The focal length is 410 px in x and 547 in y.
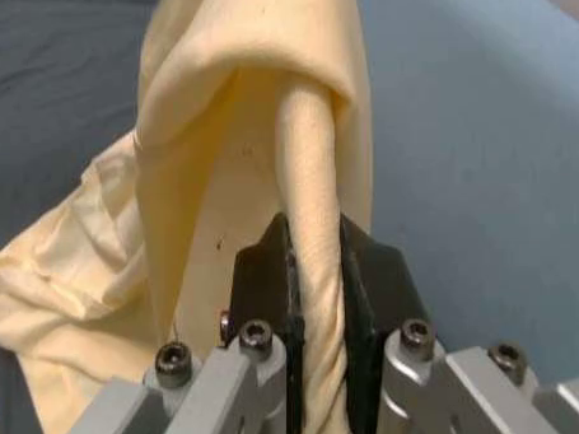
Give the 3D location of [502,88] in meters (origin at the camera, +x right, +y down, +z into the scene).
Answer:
(0.281, -0.127, 0.571)

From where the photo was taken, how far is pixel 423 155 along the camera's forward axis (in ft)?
2.199

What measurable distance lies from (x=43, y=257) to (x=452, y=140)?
22.90 inches

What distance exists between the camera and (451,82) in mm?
614

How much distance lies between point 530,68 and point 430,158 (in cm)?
15.8

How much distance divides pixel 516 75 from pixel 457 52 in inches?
3.13

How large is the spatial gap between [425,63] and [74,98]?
0.611m

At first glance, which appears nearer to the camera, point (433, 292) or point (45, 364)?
point (45, 364)

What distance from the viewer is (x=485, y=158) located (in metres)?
0.601

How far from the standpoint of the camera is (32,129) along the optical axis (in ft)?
2.300

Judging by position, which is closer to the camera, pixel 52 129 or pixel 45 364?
pixel 45 364

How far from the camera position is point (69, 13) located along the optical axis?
88.6 centimetres

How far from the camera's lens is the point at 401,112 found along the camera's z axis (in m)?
0.679

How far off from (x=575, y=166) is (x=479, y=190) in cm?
12.0

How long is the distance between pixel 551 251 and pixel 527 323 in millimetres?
91

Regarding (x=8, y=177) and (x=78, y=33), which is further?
(x=78, y=33)

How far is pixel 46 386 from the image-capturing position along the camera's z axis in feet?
1.602

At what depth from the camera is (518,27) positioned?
0.564 metres

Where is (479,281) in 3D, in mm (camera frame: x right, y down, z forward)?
(289, 75, 646)

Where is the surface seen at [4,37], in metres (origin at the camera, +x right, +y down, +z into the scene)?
(-0.555, -0.262, 0.796)

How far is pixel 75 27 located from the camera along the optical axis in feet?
2.846
